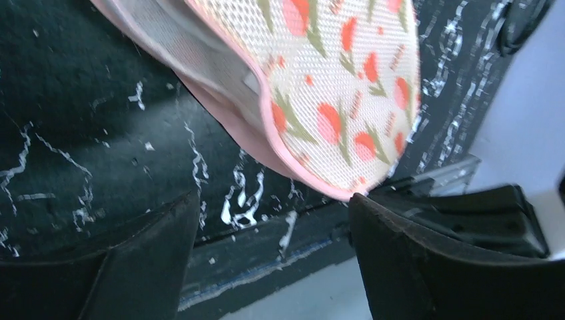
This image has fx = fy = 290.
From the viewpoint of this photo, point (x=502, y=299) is 5 centimeters away.
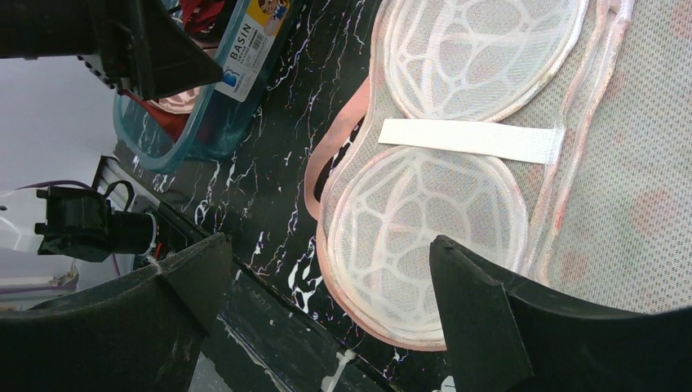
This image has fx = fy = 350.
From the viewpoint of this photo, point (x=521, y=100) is 23 centimeters away.
